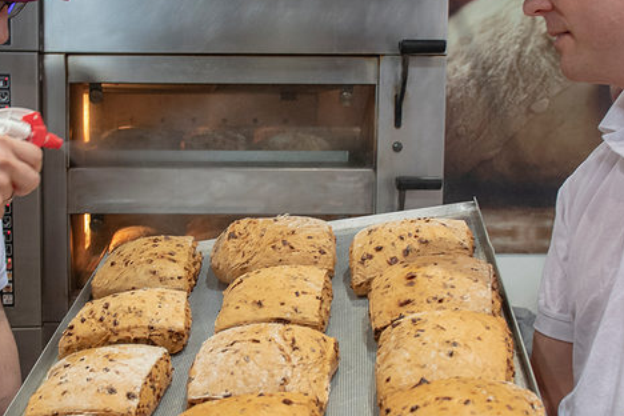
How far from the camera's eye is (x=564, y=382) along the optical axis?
1.72 meters

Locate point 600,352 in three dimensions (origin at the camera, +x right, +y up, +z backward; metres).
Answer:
(0.50, -0.25, -1.34)

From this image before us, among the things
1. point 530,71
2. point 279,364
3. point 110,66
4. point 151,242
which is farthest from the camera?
point 530,71

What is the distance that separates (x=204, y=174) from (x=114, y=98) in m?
0.45

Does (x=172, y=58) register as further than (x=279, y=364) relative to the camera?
Yes

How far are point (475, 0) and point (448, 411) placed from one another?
261cm

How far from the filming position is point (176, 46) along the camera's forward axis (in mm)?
2733

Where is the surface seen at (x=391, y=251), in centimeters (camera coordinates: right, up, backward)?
(20, -11, -196)

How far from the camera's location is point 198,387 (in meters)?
1.48

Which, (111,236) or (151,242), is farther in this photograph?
(111,236)

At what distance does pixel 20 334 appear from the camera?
2.74 meters

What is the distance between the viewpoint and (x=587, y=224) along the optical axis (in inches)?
60.4

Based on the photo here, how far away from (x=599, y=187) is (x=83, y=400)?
3.58 feet

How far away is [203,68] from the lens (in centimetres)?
275

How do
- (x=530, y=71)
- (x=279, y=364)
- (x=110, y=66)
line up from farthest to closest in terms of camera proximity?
(x=530, y=71), (x=110, y=66), (x=279, y=364)

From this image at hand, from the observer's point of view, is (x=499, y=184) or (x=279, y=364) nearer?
(x=279, y=364)

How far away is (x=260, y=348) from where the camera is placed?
5.07ft

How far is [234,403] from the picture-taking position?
1367 millimetres

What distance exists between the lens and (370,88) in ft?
9.35

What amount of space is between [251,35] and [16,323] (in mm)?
1352

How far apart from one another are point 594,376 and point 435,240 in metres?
0.67

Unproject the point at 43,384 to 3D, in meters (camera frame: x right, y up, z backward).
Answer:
(-0.54, -0.36, -1.51)

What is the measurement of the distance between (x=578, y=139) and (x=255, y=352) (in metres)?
2.53
